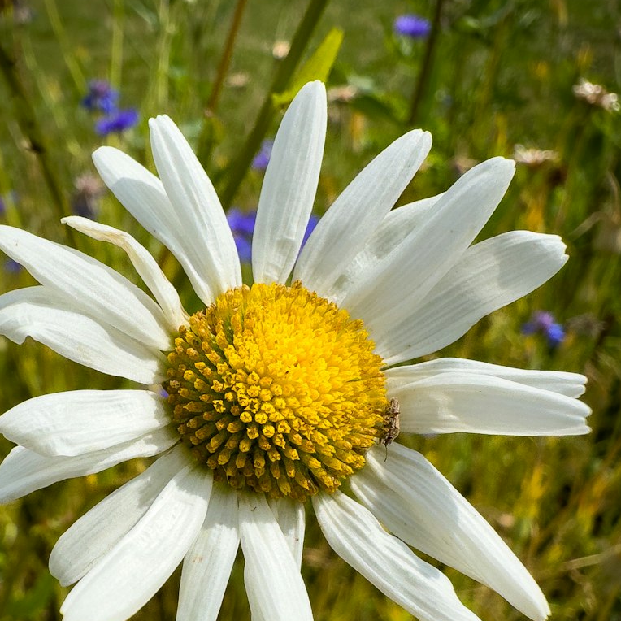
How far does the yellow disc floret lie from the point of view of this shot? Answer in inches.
3.3
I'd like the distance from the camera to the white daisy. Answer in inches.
3.3
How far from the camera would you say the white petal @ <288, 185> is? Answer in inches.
3.4
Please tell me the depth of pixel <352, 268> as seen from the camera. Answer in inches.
3.5
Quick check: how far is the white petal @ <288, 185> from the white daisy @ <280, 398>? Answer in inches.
0.7
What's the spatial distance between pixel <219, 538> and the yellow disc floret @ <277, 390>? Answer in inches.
0.5
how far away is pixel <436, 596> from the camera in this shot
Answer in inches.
3.1
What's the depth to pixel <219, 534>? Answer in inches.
3.2
